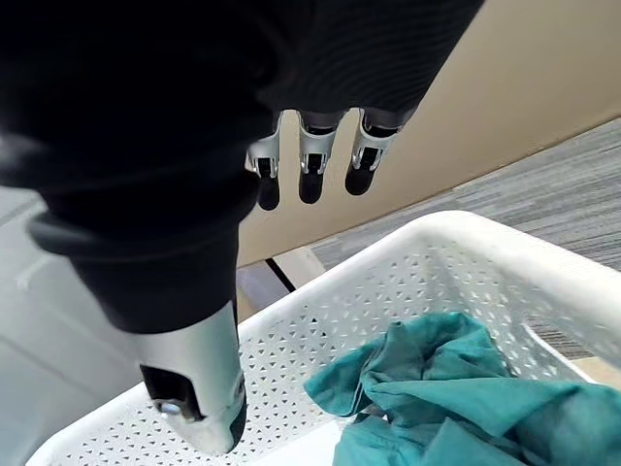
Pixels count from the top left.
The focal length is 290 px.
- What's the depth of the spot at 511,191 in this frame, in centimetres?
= 96.0
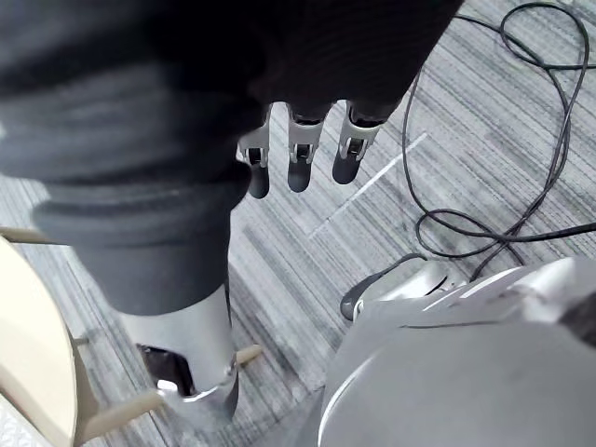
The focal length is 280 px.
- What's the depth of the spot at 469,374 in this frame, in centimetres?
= 11.4
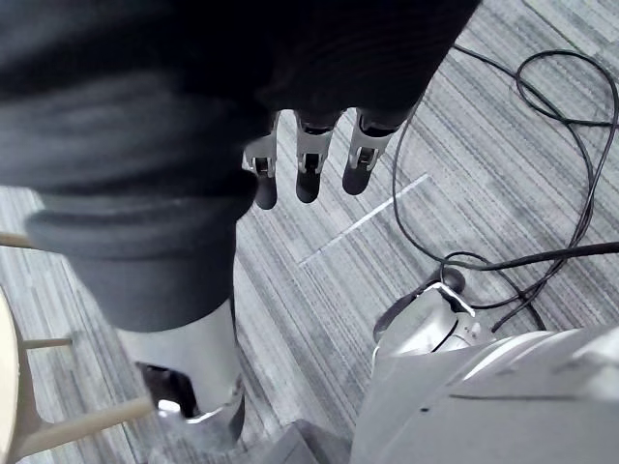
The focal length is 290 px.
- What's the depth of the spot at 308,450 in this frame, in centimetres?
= 56.4
